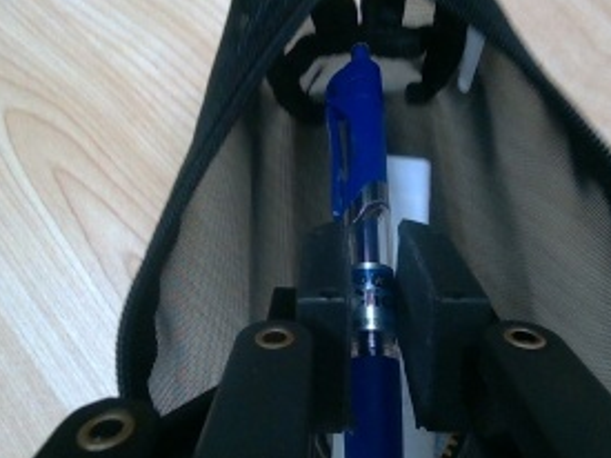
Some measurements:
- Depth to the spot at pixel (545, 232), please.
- 15.7 cm.
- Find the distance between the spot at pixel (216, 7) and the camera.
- Close to 20.8 cm.
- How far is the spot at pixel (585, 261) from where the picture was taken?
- That's 15.2 cm.
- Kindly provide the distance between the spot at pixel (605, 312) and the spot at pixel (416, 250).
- Estimated: 9.4 cm.
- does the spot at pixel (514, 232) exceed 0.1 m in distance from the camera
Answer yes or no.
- yes
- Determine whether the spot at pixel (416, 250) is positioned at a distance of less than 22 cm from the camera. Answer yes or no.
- yes
